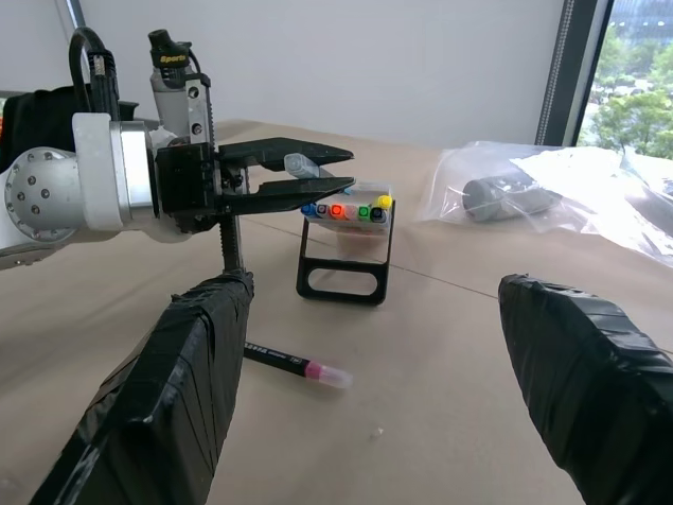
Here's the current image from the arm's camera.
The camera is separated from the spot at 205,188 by 22.2cm.
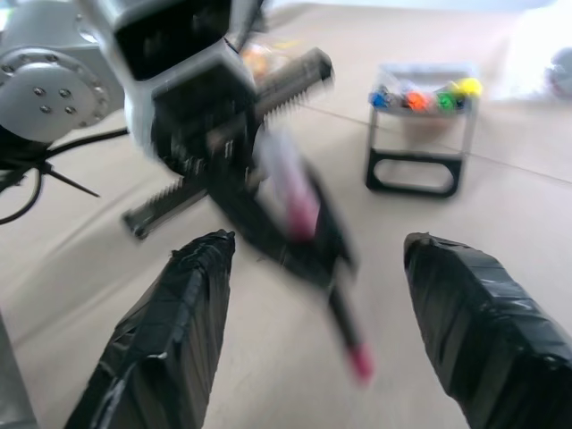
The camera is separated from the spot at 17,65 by 17.5cm.
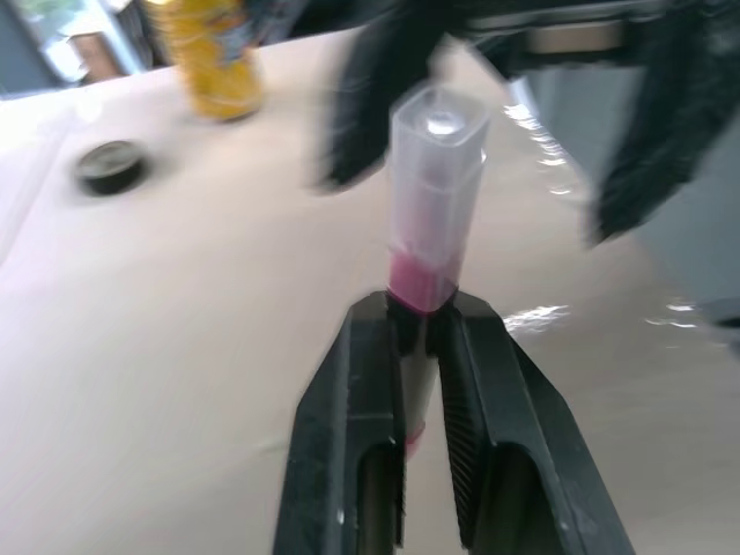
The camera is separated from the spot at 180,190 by 32.1cm.
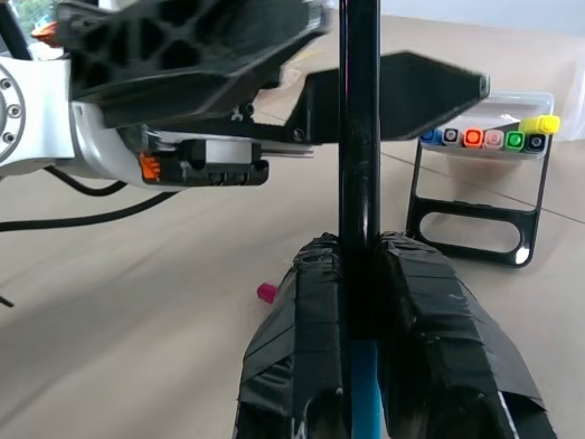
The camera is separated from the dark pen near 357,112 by 9.2cm.
